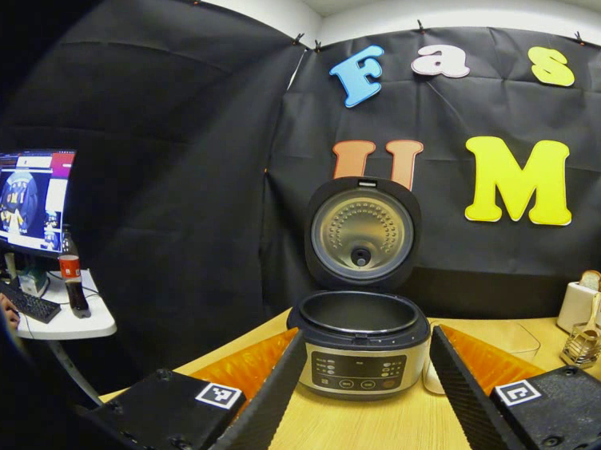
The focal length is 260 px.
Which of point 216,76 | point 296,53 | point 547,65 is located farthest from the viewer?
point 296,53

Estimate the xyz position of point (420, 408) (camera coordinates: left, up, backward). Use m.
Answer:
(-0.145, -0.305, -0.242)

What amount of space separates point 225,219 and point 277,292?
1.219 ft

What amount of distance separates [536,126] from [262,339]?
3.263 ft

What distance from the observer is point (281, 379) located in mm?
99

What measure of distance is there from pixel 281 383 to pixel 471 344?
0.323 feet

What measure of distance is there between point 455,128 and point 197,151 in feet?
2.884

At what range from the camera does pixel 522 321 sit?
47.2 cm

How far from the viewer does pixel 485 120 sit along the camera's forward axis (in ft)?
1.825

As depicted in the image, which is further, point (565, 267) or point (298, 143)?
point (298, 143)

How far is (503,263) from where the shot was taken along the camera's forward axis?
533 mm

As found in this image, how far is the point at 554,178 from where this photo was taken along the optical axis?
16.50 inches

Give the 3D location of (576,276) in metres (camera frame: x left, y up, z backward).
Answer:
(-0.759, -0.178, -0.374)

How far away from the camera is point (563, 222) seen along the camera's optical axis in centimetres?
40.8

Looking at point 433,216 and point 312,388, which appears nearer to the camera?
point 312,388

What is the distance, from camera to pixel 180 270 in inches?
32.09

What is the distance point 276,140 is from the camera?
39.08 inches

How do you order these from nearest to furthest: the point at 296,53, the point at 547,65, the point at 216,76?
1. the point at 547,65
2. the point at 216,76
3. the point at 296,53

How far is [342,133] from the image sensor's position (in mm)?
884

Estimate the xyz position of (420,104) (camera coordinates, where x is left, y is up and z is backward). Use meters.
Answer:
(-0.383, 0.483, -0.706)

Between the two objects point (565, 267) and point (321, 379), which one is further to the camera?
point (565, 267)

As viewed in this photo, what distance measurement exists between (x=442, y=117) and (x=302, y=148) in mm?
526

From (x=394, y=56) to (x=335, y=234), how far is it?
35.62 inches
